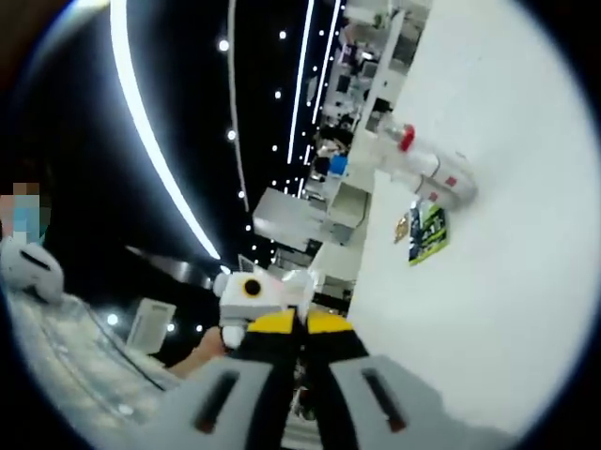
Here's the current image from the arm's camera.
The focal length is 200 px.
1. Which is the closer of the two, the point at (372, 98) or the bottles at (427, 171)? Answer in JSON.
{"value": "bottles at (427, 171)"}
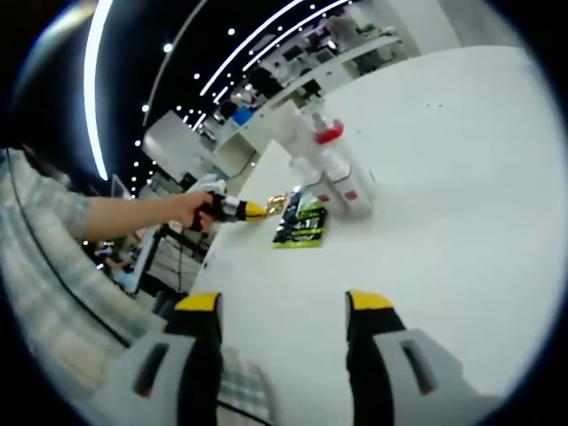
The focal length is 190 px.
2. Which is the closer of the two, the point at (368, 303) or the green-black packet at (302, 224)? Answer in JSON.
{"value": "point at (368, 303)"}
